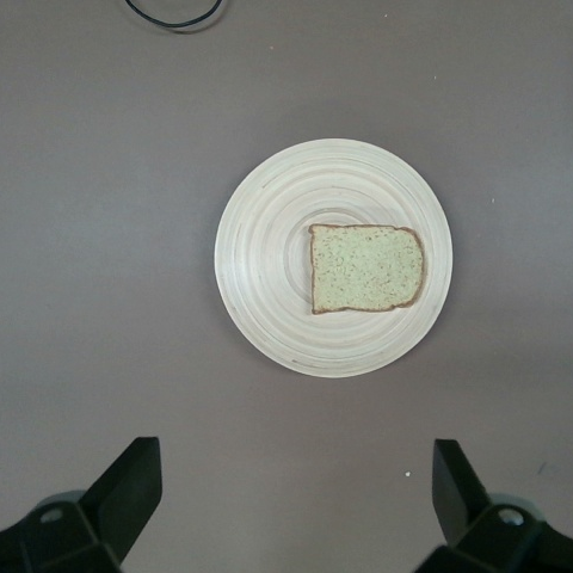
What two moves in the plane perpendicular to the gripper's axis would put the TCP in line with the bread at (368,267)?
Right by 0.063 m, up by 0.055 m.
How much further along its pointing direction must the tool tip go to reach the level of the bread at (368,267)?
0.436 m.
